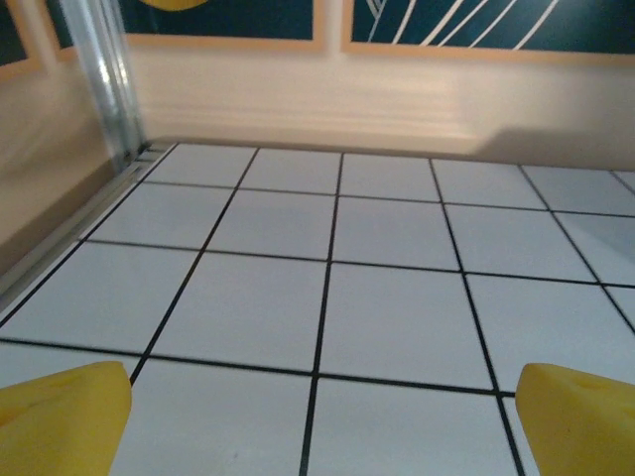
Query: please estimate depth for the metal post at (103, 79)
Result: approx. 445mm
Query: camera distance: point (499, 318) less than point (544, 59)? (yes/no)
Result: yes
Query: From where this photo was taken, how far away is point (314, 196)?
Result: approx. 376mm
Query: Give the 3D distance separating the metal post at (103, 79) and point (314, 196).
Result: approx. 288mm
